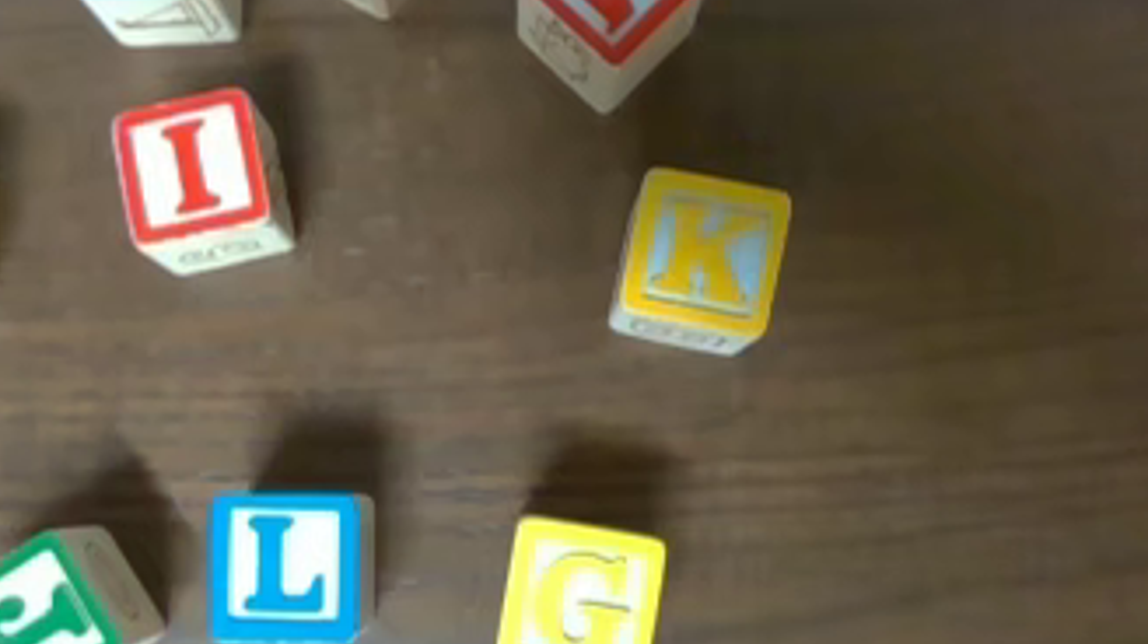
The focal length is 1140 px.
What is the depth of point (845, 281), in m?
0.259
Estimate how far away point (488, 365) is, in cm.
26.2
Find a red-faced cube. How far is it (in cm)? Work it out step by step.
Position in the image: (197, 159)
Edges: (122, 201), (279, 165)
Apparent size = sqrt((279 - 122)^2 + (201 - 165)^2) = 161 px
Actual size ≈ 3.4 cm
Depth = focal length * actual size / apparent size = 1140 * 3.4 / 161 = 24.1 cm
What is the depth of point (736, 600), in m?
0.255
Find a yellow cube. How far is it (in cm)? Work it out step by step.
Position in the image: (579, 614)
Edges: (509, 590), (657, 617)
Apparent size = sqrt((657 - 509)^2 + (617 - 590)^2) = 150 px
Actual size ≈ 3.0 cm
Depth = focal length * actual size / apparent size = 1140 * 3.0 / 150 = 22.8 cm
